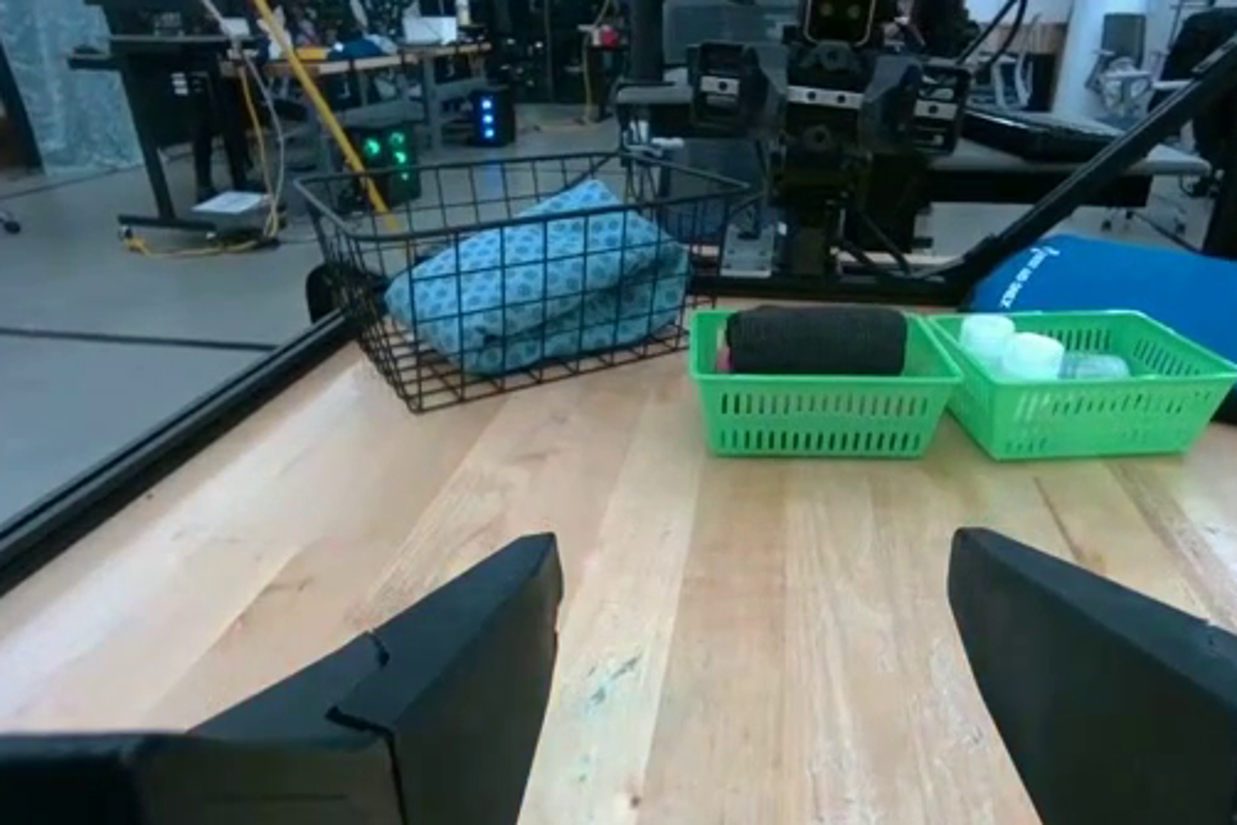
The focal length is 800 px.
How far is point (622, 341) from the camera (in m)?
0.630
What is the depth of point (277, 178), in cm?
465.5
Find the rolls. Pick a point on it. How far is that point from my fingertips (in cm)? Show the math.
Where the fingertips would meet: pixel (758, 557), depth ≈ 11.0 cm
Rolls: pixel (814, 338), depth ≈ 48.0 cm
Ahead = object depth - fingertip depth = 48.0 - 11.0 = 37.0 cm
Right of the fingertips ≈ 6.8 cm
Down from the fingertips ≈ -6.7 cm
Total distance = √(ahead² + right² + down²) = √(37.0² + 6.8² + (-6.7)²) = 38.2 cm
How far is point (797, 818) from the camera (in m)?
0.268
